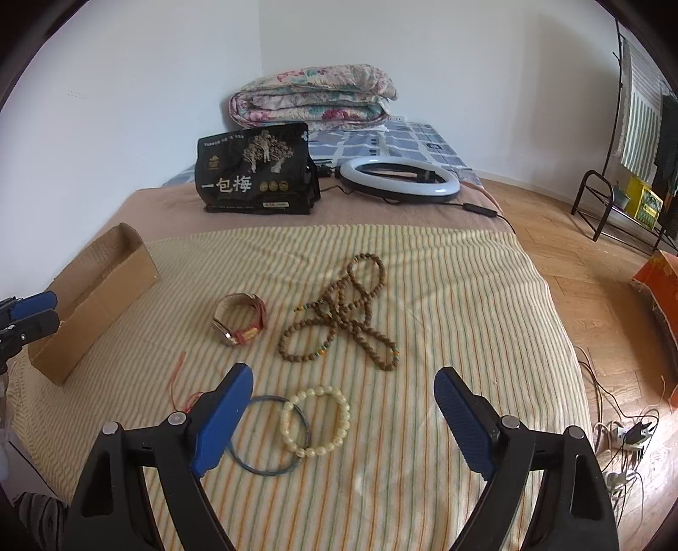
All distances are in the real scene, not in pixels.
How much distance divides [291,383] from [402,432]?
0.103m

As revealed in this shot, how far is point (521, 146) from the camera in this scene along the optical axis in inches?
47.22

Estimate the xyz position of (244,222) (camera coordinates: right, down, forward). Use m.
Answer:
(-0.163, -0.122, 0.410)

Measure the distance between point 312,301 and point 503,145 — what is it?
173.7 cm

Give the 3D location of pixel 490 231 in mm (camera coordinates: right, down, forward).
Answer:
(239, -102, 362)

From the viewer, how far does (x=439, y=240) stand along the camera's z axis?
347 mm

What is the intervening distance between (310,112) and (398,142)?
1.390 feet

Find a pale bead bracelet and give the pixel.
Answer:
[317, 420]

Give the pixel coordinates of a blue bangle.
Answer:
[271, 432]

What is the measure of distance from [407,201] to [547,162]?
1691 mm

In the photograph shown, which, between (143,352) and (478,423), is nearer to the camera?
(478,423)

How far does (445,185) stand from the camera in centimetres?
43.2

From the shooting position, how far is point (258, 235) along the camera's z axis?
37.1 cm

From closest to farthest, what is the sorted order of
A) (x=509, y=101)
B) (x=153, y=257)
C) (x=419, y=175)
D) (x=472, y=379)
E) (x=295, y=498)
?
1. (x=295, y=498)
2. (x=472, y=379)
3. (x=153, y=257)
4. (x=419, y=175)
5. (x=509, y=101)

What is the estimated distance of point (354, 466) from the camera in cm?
16.5

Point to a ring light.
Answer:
(398, 178)

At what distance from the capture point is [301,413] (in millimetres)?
196

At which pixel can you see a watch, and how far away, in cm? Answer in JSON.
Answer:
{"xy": [240, 318], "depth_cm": 26.5}

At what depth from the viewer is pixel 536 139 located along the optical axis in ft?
3.675

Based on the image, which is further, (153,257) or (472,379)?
(153,257)

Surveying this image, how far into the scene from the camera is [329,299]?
27.3 cm
